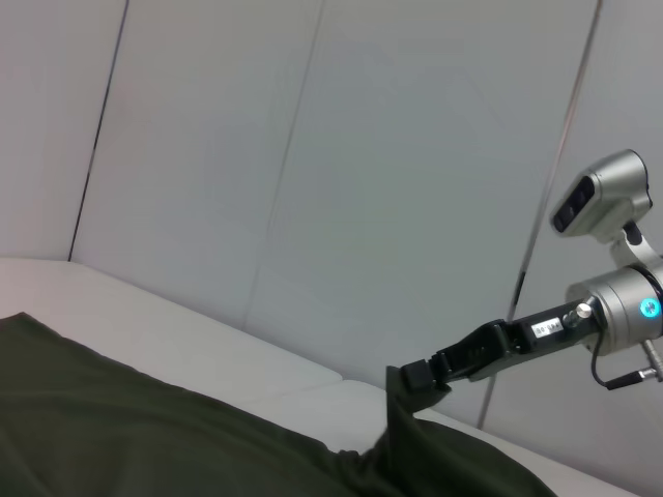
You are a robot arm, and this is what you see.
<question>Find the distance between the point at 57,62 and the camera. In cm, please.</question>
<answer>102.6 cm</answer>
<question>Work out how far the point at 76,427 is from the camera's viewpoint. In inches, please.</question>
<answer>19.6 in</answer>
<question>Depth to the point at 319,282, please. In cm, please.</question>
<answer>93.2 cm</answer>
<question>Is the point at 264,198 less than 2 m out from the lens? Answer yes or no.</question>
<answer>yes</answer>
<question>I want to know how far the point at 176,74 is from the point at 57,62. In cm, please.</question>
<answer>18.6 cm</answer>
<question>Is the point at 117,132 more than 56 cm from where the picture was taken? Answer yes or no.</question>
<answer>yes</answer>
